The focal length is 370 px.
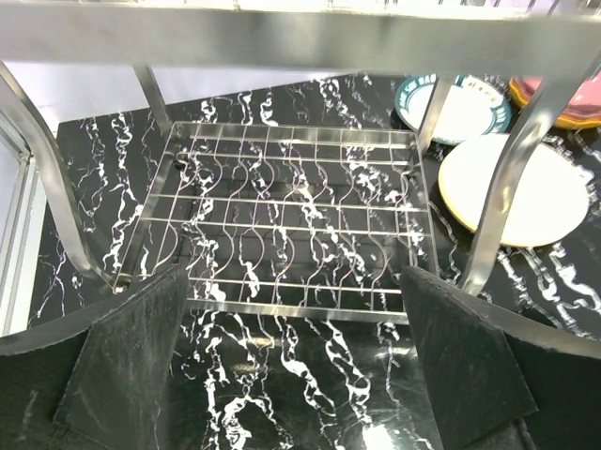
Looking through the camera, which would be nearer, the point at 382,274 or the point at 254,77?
the point at 382,274

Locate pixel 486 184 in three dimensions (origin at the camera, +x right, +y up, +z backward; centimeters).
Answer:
(28.8, 6.9, -56.6)

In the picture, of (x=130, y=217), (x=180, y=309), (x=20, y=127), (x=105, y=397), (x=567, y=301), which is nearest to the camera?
(x=105, y=397)

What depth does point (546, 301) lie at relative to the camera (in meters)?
0.472

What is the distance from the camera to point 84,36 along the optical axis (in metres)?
0.174

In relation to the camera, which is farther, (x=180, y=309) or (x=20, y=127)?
(x=20, y=127)

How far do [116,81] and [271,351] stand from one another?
535mm

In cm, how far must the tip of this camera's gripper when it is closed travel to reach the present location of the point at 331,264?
35.9

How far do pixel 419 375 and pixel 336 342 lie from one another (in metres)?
0.102

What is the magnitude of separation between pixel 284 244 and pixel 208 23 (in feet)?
1.234

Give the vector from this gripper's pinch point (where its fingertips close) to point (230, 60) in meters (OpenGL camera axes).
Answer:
(-0.033, 0.102, -0.029)

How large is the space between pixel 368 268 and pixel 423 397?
170mm

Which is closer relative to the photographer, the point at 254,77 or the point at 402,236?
the point at 402,236

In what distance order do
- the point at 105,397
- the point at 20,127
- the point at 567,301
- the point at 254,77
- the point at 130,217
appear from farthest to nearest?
the point at 254,77, the point at 130,217, the point at 567,301, the point at 20,127, the point at 105,397

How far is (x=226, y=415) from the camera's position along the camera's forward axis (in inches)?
15.86

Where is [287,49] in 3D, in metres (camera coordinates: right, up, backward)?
(-0.007, 0.085, -0.172)

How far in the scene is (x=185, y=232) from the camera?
0.535m

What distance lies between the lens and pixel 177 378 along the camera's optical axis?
42.5 centimetres

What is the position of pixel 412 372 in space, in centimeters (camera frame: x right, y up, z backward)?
(13.0, -16.9, -42.6)

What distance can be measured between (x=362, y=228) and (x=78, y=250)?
357 mm

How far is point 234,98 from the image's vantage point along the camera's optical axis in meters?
0.703

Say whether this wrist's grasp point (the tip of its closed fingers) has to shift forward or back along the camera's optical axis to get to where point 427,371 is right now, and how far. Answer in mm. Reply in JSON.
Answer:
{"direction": "back", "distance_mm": 27}

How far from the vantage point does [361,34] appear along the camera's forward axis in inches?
6.48

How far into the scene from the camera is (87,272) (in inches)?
14.66

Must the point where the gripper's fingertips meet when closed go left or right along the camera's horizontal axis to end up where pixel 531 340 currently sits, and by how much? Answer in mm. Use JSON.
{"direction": "right", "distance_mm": 49}

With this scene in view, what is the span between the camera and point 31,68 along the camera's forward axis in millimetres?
581

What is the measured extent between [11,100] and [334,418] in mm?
412
